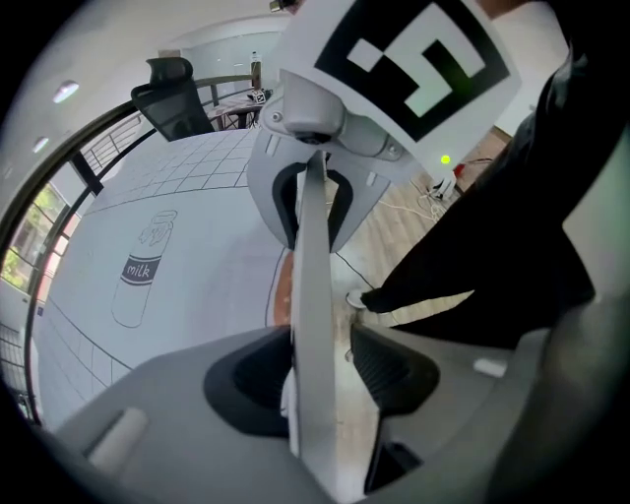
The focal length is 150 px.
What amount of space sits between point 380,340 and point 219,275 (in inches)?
6.76

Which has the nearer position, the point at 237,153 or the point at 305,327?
the point at 305,327

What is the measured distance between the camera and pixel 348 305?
36.60 inches

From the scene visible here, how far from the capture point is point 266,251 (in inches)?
6.88

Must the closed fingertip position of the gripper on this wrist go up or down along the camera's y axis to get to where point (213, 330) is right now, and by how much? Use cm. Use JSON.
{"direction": "down", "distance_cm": 2.7}

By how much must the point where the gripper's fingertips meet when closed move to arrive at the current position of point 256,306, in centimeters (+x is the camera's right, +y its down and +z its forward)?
(-7.3, 0.4, 3.1)

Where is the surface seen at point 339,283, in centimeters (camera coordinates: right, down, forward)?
(13.3, 22.1, 98.1)

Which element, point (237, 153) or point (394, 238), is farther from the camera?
point (394, 238)

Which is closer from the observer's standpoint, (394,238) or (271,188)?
(271,188)

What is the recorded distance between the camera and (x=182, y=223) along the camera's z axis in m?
0.18

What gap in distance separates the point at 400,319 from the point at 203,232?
1112 millimetres

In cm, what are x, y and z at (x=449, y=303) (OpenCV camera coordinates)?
(107.7, 43.5, 96.1)

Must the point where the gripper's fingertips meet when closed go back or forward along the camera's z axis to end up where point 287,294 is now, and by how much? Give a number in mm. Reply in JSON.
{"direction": "forward", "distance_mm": 42}

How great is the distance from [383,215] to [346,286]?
818 millimetres

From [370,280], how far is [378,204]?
835 millimetres

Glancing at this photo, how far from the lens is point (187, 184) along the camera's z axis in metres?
0.23

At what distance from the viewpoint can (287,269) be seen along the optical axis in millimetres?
166

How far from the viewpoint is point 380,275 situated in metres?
1.03

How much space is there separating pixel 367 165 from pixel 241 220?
17.8 centimetres

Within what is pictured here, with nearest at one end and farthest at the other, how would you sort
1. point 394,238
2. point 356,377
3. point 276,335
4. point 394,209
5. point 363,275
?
point 276,335
point 356,377
point 363,275
point 394,238
point 394,209

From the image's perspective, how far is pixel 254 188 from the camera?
0.10 meters

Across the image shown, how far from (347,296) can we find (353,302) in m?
0.06

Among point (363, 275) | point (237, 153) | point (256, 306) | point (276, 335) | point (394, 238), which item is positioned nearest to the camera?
point (276, 335)

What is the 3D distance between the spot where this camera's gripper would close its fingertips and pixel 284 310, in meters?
0.06

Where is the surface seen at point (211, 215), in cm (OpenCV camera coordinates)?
(-16.4, -5.5, 19.3)

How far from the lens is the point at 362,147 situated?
68 mm

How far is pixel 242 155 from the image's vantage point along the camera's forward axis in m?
0.29
